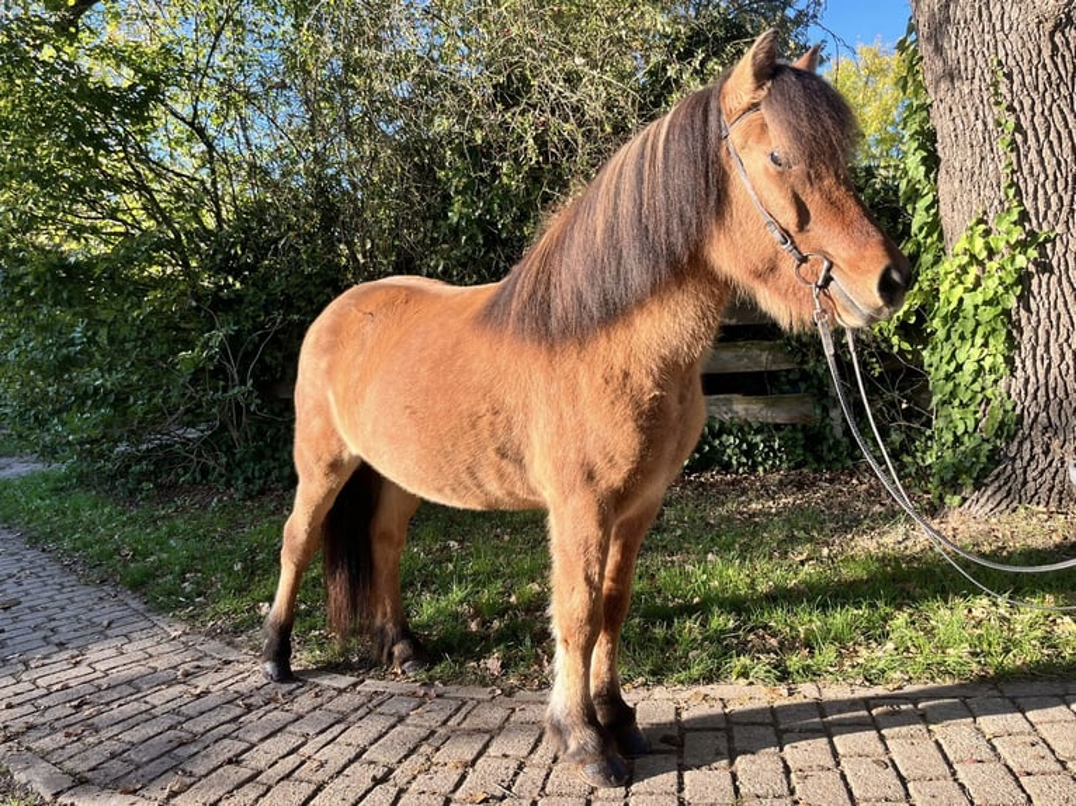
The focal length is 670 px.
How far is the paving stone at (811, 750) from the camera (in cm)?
271.7
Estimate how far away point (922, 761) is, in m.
2.621
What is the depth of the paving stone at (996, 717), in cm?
285.4
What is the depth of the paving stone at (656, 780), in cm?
264.8
